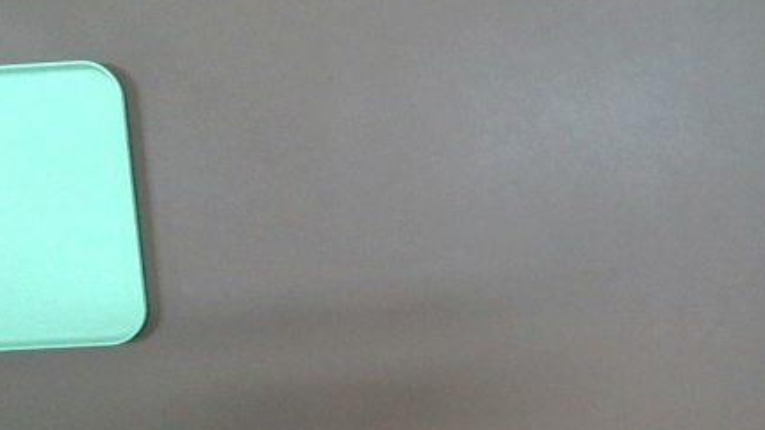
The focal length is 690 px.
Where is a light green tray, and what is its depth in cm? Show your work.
Position in the image: (20, 215)
Edges: (12, 67), (26, 348)
Apparent size = sqrt((26 - 12)^2 + (348 - 67)^2) = 281 px
True size ≈ 26.7 cm
Distance from the camera = focal length * true size / apparent size = 690 * 26.7 / 281 = 65.6 cm
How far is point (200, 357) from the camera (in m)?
0.670
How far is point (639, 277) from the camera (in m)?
0.652
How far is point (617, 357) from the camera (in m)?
0.662
